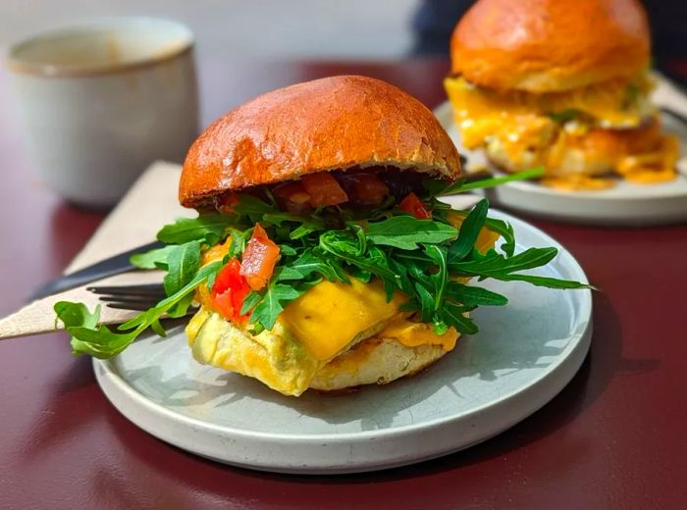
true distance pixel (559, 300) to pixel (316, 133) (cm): 13.3
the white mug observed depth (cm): 70.6
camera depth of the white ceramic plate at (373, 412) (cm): 49.0
